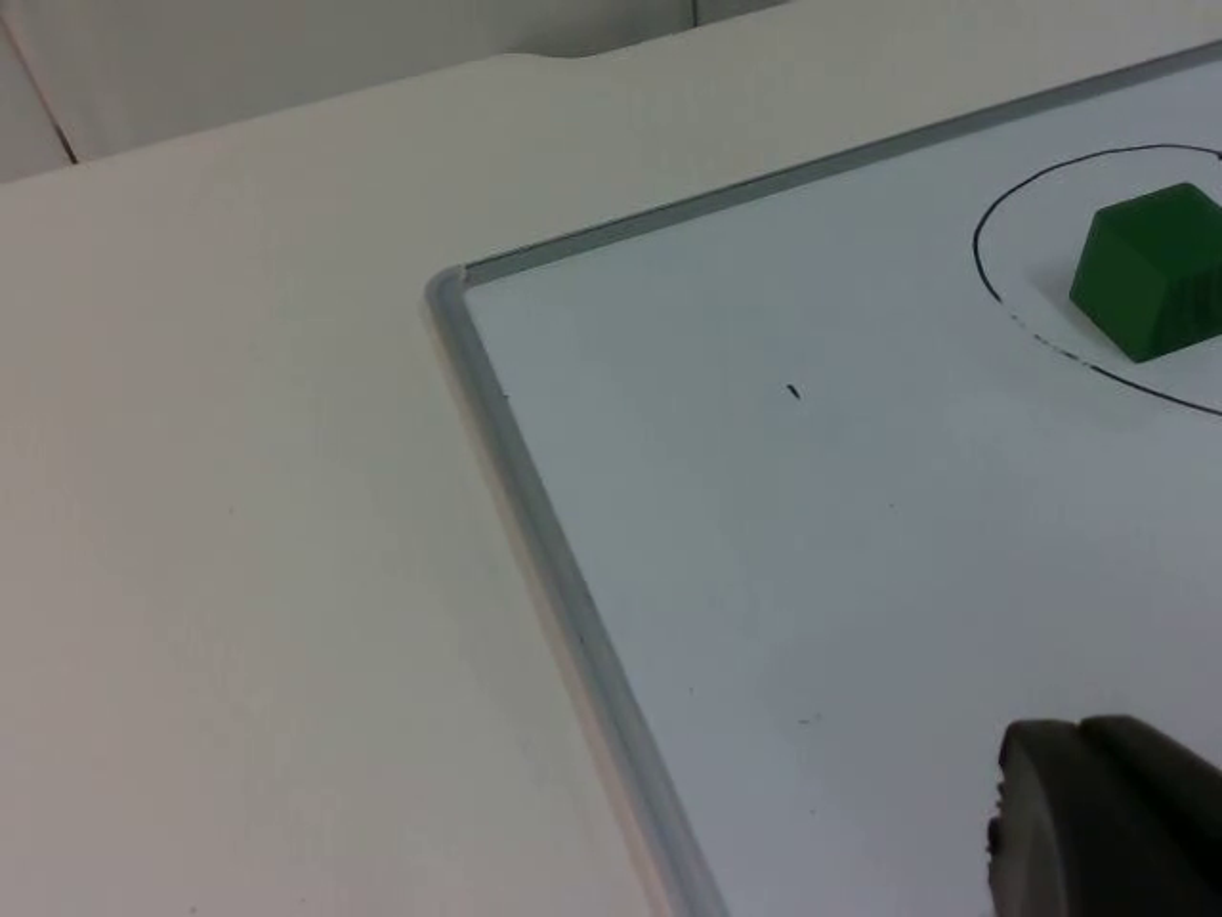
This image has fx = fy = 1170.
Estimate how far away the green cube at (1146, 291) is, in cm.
49.6
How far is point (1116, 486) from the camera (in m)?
0.474
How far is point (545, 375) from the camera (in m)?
0.546
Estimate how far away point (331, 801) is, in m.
0.414
